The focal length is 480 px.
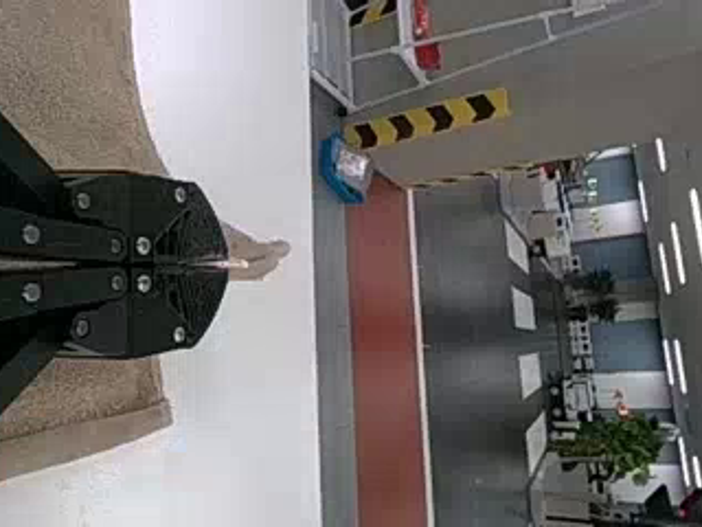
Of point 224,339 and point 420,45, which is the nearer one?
point 224,339

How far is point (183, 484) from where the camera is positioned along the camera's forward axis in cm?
30.8

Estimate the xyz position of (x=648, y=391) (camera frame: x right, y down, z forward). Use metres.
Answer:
(7.691, 3.324, 11.711)

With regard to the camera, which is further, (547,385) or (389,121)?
(547,385)

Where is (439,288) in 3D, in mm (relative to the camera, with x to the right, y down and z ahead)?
(682, 192, 3601)

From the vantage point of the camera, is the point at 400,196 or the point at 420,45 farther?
the point at 400,196

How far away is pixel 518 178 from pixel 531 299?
221.1cm

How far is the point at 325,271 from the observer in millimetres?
2134

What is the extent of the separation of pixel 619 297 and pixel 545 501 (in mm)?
8293

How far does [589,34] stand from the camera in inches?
72.64

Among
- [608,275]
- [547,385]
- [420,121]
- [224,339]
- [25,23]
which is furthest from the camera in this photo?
[608,275]

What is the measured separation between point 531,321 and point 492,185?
8.746ft

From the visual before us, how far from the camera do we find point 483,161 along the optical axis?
258.1 centimetres

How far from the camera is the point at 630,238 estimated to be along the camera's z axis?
12.356 m

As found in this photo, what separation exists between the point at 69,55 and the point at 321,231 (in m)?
1.870

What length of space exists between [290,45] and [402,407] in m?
2.488

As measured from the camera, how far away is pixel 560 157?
8.385 ft

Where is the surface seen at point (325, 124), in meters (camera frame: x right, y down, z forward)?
(-0.115, -0.656, 2.250)

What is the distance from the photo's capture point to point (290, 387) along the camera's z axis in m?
0.412

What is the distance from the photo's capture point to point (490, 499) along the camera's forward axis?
13.384ft

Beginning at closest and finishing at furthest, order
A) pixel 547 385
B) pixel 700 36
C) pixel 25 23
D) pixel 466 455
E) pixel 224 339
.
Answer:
pixel 25 23 → pixel 224 339 → pixel 700 36 → pixel 466 455 → pixel 547 385

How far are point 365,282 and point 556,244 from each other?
7.238 metres

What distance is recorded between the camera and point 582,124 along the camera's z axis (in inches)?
85.73
